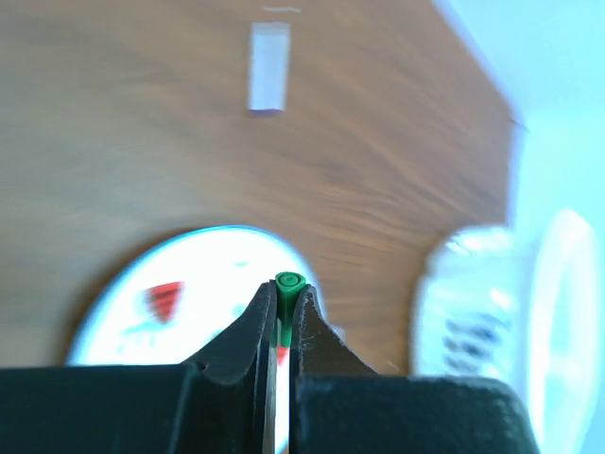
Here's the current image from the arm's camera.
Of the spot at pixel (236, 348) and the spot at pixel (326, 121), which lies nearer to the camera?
the spot at pixel (236, 348)
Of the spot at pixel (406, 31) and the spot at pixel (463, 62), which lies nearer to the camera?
the spot at pixel (406, 31)
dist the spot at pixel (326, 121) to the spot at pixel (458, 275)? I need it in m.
0.268 m
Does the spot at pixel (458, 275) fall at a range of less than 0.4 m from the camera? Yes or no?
no
